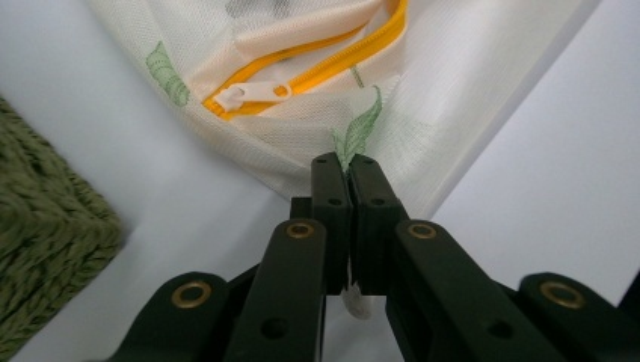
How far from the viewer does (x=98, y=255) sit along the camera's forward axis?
0.324ft

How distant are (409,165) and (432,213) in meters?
0.018

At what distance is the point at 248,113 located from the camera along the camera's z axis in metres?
0.109

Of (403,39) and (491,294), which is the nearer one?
(491,294)

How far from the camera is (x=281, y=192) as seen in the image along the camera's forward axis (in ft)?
0.343

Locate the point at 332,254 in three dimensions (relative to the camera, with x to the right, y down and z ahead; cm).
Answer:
(0.3, 1.7, 7.8)

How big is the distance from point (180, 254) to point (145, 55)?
2.68 inches

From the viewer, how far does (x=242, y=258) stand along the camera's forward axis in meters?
0.109

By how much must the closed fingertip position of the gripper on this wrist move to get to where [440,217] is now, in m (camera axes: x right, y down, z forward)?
(0.032, 0.011, 0.002)

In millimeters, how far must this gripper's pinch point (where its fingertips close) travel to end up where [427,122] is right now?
35

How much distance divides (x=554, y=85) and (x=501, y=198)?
0.053 m

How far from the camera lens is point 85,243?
0.089 meters

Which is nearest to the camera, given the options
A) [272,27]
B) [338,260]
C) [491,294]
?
[491,294]

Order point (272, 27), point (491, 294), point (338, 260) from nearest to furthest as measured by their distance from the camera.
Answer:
point (491, 294) < point (338, 260) < point (272, 27)

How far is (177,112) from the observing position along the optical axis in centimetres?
10.8

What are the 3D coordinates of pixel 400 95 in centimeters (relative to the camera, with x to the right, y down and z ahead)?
(2.9, -3.0, 11.6)

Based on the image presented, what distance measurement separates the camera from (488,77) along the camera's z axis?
0.388 feet

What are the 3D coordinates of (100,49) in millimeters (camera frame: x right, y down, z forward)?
(-86, -52, 127)

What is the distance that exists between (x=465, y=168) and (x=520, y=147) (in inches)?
0.91

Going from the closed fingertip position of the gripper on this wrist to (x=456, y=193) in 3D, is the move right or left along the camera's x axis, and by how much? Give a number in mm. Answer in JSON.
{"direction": "right", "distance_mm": 39}

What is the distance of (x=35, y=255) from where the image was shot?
0.077 meters

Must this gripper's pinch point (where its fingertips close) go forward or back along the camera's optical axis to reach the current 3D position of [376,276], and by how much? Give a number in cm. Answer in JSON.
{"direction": "back", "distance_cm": 3.1}

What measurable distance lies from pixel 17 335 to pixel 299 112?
0.345ft

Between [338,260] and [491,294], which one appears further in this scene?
[338,260]

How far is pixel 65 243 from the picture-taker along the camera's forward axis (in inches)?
3.25

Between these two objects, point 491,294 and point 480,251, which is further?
point 480,251

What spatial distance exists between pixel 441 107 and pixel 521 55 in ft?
0.156
